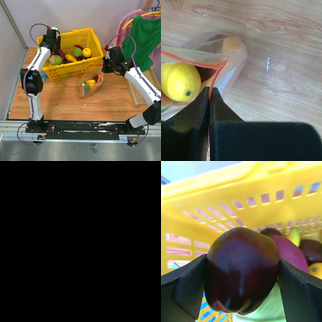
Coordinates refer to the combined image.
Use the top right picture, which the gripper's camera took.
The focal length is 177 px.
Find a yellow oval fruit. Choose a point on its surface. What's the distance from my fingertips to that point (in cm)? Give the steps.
Where the fingertips would meet: pixel (210, 91), depth ~ 14.9 cm
Yellow oval fruit: pixel (178, 80), depth ~ 25.0 cm
Ahead = object depth - fingertip depth = 25.0 - 14.9 = 10.1 cm
Right of the fingertips ~ -4.9 cm
Down from the fingertips ~ -0.2 cm
Distance = sqrt(ahead**2 + right**2 + down**2) = sqrt(10.1**2 + (-4.9)**2 + (-0.2)**2) = 11.2 cm
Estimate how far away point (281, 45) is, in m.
0.331
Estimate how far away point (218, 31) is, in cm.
35.3
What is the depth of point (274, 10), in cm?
32.4
